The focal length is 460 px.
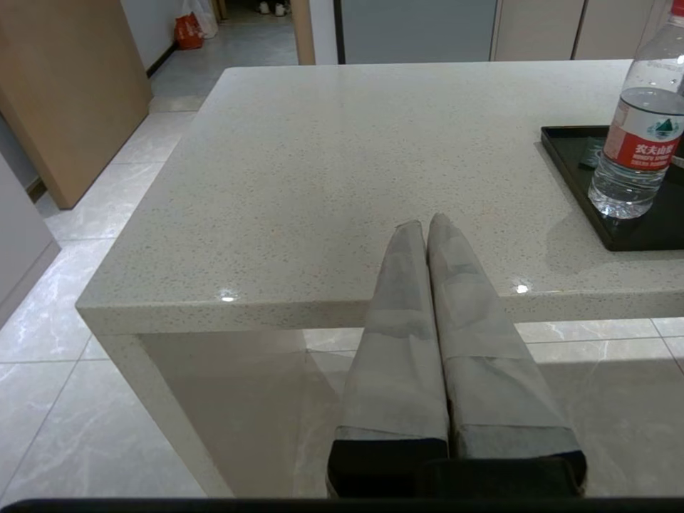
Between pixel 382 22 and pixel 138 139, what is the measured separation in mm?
1638

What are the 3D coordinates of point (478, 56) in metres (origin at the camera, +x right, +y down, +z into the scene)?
(0.611, -0.888, 2.021)

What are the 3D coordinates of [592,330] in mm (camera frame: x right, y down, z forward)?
(827, 245, 1452)

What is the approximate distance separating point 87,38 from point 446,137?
2.547m

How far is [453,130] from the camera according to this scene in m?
0.669

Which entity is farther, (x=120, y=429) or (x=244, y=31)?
(x=244, y=31)

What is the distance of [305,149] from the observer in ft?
2.128

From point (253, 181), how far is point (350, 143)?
6.01 inches

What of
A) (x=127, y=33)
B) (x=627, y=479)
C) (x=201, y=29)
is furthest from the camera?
(x=201, y=29)

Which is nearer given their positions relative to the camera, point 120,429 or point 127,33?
point 120,429

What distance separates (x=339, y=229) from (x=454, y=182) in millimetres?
164

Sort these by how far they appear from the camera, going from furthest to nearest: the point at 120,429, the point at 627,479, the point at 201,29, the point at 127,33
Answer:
the point at 201,29 → the point at 127,33 → the point at 120,429 → the point at 627,479

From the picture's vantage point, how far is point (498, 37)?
2.031 meters

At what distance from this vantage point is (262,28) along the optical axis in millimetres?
4761

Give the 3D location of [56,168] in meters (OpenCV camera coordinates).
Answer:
(-1.263, -0.392, 2.191)

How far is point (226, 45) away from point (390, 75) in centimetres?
396.0

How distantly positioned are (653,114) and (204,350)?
583 millimetres

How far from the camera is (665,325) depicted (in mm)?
1440

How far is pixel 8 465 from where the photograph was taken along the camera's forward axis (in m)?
1.353

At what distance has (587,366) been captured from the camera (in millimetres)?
1370

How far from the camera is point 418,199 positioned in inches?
21.22

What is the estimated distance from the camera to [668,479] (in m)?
1.103

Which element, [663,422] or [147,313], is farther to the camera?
[663,422]
